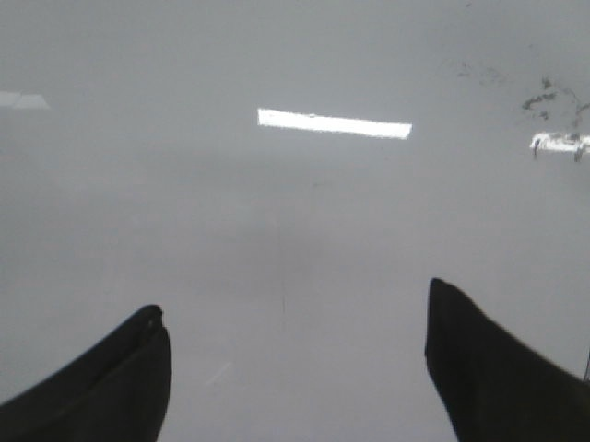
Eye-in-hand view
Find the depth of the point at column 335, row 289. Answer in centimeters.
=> In this image, the depth of the point at column 335, row 289 is roughly 34.4 centimeters.
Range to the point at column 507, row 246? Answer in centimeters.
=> In this image, the depth of the point at column 507, row 246 is roughly 33.6 centimeters.
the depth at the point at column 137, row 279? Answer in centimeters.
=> The camera sees the point at column 137, row 279 at a depth of 34.8 centimeters.
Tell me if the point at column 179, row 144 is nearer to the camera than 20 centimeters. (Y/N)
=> N
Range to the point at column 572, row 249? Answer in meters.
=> Along the camera's viewing axis, the point at column 572, row 249 is 0.335 meters out.
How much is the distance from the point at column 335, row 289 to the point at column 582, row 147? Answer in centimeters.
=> The vector from the point at column 335, row 289 to the point at column 582, row 147 has a length of 20.4 centimeters.
